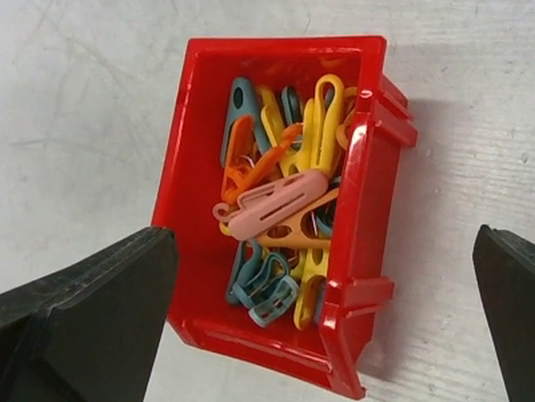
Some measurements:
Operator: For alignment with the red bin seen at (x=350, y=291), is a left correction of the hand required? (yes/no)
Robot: no
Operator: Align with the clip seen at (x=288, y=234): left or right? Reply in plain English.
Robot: Measured against the claw, the clip seen at (x=288, y=234) lies left.
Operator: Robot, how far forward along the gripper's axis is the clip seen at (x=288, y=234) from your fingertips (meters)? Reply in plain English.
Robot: The along-axis distance from the fingertips to the clip seen at (x=288, y=234) works out to 0.080 m.
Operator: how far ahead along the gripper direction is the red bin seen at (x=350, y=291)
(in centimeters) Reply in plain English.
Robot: Moving straight along its axis, the tool tip reaches the level of the red bin seen at (x=350, y=291) after 2.9 cm.
